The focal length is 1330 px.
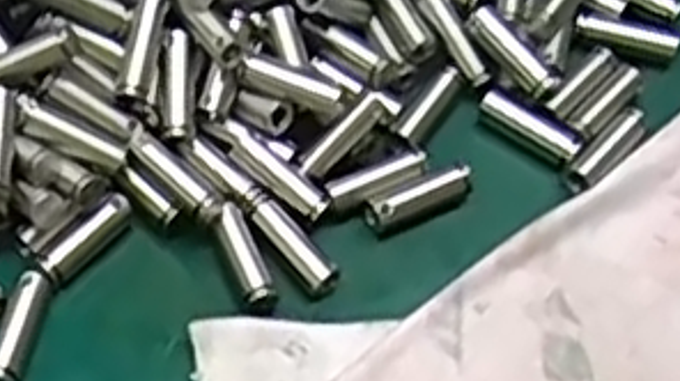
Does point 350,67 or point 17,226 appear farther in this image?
point 350,67

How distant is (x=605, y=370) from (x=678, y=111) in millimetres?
75

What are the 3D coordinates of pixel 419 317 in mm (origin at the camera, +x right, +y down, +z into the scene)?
(16, 26, 280)

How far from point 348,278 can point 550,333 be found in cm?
4.3

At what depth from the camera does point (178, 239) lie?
0.941ft

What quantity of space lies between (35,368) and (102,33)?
0.250 feet

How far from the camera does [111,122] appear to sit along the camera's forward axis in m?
0.29

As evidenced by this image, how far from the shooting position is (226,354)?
0.885 feet

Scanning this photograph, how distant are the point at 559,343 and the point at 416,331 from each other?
29mm

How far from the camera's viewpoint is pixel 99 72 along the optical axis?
0.964 ft

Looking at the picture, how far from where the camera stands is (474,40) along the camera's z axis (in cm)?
31.5

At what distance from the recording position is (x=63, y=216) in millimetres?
275

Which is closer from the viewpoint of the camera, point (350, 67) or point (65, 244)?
point (65, 244)

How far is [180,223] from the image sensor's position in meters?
0.29

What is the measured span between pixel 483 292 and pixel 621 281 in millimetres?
30

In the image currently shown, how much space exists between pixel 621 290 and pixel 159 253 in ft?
0.32

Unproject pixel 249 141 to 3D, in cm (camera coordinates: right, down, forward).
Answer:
(-2.0, -1.1, 29.6)

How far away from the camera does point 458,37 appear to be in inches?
12.48

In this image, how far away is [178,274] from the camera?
283mm

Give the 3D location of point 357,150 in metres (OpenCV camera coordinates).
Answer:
(0.004, -0.009, 0.304)
